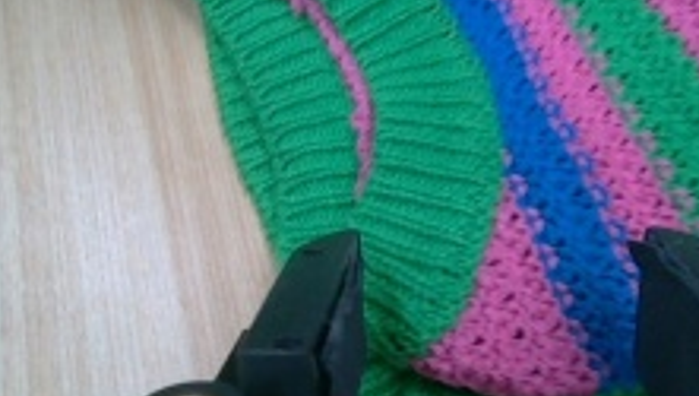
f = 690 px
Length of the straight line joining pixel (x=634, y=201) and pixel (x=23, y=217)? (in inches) Roughly 4.7 in.
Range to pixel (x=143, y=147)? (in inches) Roughly 6.0 in.
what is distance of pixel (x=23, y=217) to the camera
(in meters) Roughly 0.148 m.
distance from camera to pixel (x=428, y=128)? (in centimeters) Roughly 13.0 cm.
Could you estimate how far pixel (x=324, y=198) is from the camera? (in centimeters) Roughly 12.0 cm.
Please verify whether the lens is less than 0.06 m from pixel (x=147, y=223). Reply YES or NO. NO.
